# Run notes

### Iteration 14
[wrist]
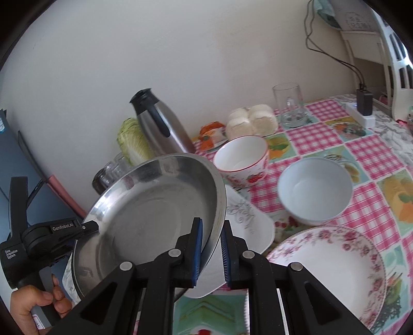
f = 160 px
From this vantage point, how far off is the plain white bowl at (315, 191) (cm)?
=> 20.7 centimetres.
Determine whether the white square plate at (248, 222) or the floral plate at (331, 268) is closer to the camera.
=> The floral plate.
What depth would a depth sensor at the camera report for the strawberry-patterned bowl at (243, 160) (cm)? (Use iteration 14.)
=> 35.4 centimetres.
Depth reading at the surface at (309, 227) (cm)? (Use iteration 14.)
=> 19.5 centimetres.

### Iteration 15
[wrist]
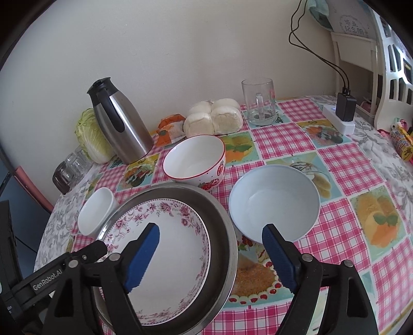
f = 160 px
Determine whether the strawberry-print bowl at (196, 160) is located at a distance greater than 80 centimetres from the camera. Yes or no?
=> No.

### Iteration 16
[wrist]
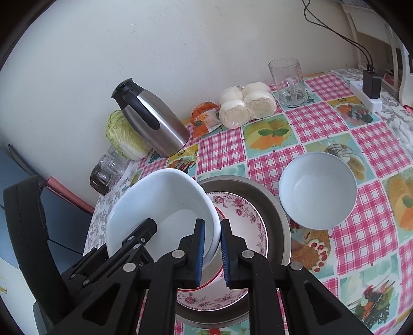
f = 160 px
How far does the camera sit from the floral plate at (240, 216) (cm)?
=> 22.9 centimetres.
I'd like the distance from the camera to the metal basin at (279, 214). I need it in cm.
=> 17.6 centimetres.
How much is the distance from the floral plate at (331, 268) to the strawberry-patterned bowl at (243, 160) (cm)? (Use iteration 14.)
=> 28.3 centimetres.
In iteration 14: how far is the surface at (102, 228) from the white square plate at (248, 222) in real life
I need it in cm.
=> 24.0 centimetres.
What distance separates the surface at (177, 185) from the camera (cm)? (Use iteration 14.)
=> 20.5 centimetres.
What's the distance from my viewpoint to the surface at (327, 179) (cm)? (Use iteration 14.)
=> 20.1 centimetres.
